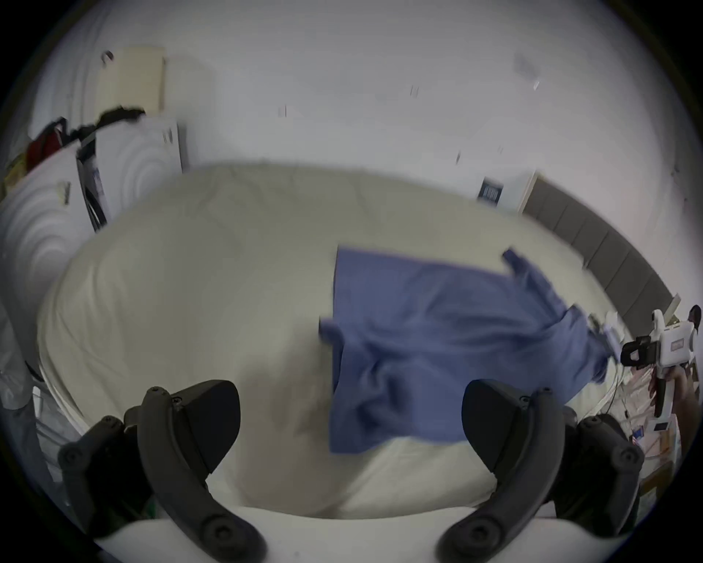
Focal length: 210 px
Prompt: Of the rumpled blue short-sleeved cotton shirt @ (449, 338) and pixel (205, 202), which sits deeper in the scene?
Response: pixel (205, 202)

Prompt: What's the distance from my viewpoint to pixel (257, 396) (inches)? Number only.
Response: 7.1

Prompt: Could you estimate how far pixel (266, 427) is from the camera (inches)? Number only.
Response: 6.4

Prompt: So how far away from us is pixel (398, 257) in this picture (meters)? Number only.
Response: 0.387

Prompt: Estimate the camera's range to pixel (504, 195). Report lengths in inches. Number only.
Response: 42.4

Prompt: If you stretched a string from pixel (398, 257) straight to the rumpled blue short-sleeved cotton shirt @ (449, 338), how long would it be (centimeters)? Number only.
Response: 18.2

